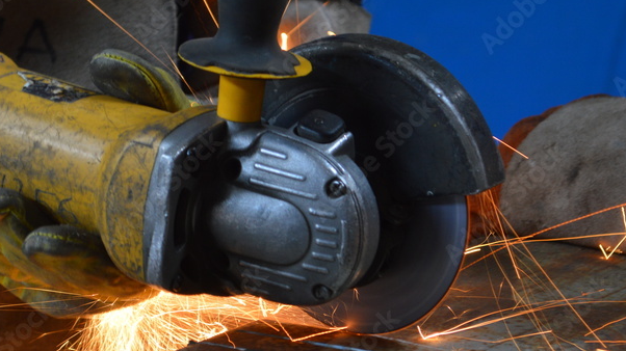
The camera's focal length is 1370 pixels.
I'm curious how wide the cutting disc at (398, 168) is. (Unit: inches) 5.0 inches
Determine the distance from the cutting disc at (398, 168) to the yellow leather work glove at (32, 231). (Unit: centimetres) 16.6 centimetres
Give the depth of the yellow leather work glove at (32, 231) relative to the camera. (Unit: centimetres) 61.0 centimetres
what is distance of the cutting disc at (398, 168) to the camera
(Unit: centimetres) 61.8 centimetres
